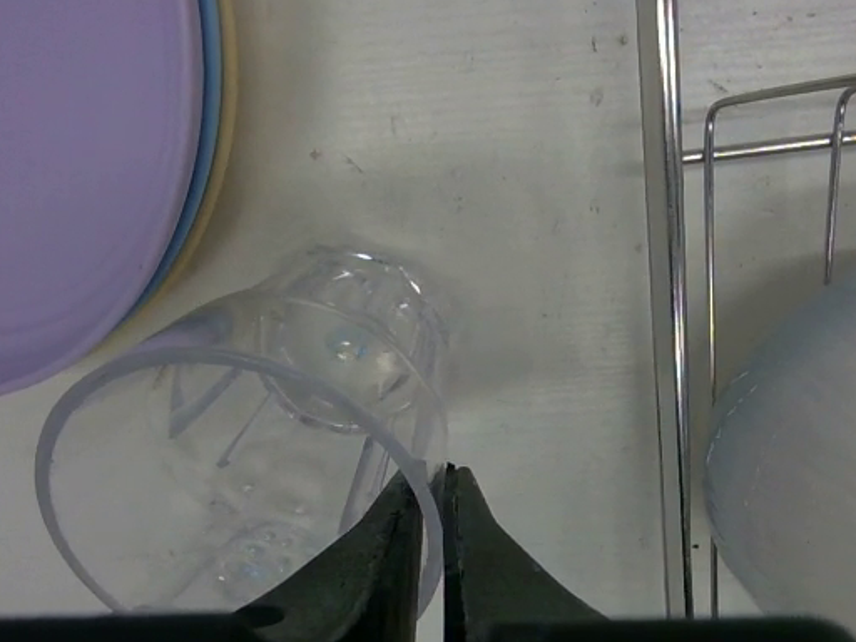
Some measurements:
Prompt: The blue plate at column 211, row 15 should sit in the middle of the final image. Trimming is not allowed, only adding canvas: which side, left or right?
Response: Left.

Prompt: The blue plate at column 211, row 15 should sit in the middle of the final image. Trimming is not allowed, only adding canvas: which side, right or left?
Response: Left.

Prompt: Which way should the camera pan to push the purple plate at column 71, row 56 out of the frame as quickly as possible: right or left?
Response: Right.

